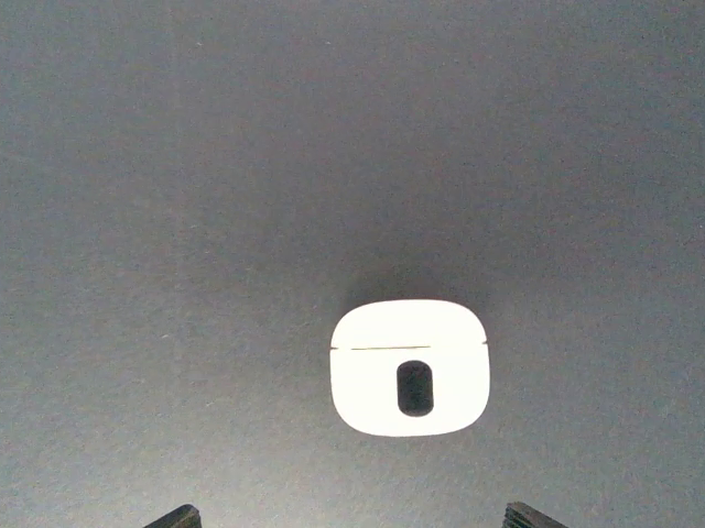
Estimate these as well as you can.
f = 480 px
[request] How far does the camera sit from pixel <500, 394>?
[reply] 17.9 centimetres
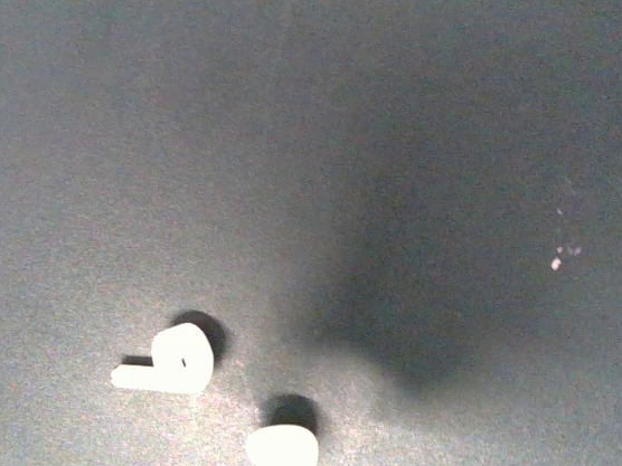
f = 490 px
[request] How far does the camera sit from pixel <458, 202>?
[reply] 12.1 centimetres
